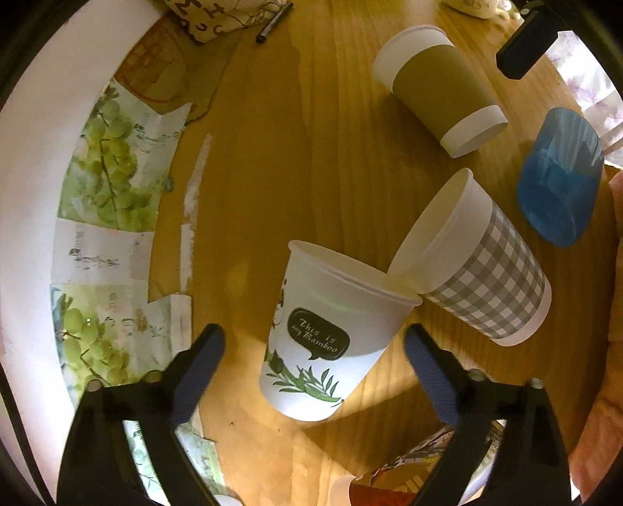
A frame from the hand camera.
Can you tell how far the wooden worktop located at 304,164 is from the camera, in inches? 6.7
I need to know if the point located at 327,335 is closer than 9 inches to the camera. Yes.
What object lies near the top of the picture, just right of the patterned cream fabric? A dark pen
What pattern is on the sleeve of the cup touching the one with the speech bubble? It has a grey and white checked gingham pattern.
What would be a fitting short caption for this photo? Cups on a wooden table
is the point at 275,259 behind the point at 417,340 depth-wise Yes.
